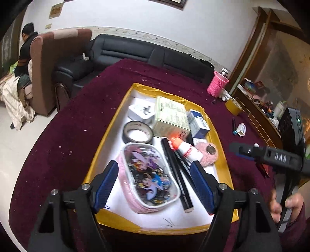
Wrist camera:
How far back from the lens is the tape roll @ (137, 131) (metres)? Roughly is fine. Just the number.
0.23
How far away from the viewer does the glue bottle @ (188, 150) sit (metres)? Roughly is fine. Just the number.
0.22
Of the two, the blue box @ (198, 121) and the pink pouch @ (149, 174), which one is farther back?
blue box
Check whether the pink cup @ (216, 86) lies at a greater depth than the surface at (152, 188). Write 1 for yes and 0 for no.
1
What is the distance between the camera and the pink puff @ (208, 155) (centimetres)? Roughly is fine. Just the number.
22
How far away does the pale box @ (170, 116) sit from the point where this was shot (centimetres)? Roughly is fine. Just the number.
24
